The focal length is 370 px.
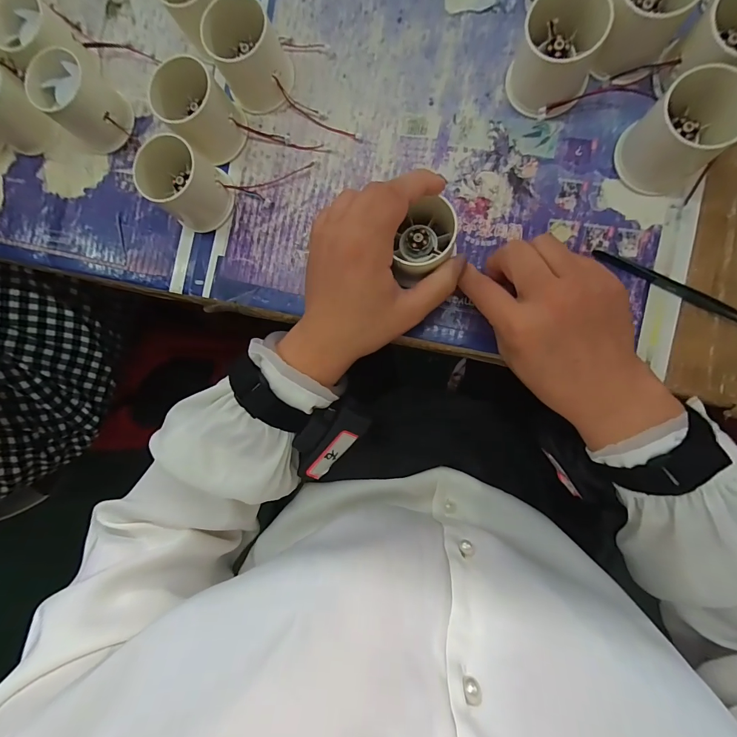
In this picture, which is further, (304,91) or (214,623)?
(304,91)

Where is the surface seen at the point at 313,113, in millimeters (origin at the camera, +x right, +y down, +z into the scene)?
(-46, -211, 302)

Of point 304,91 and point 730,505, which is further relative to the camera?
point 304,91

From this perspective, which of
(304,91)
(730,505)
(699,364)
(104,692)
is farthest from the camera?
(304,91)

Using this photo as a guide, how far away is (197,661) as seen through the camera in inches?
6.76

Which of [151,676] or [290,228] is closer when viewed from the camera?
[151,676]

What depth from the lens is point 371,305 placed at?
23.8cm

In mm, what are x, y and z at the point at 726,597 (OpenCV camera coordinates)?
(215, 138, 220)

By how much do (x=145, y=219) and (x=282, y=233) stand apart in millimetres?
130

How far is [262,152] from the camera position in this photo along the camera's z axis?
1.015 feet

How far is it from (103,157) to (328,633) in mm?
416

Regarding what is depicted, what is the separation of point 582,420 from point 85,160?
0.461 metres

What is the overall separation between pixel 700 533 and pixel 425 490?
0.174 m

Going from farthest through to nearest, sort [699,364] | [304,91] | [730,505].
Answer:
[304,91] → [699,364] → [730,505]

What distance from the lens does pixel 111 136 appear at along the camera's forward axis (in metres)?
0.324

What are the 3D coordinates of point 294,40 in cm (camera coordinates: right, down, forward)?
(-6.2, -27.5, 30.7)

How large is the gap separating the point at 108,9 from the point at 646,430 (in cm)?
55.0

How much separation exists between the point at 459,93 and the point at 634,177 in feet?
0.476

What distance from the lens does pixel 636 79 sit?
259 millimetres

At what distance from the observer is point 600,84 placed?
0.880 ft

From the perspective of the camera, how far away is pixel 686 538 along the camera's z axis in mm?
221

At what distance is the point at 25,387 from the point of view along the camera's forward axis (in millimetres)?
461

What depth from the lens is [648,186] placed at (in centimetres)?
26.3
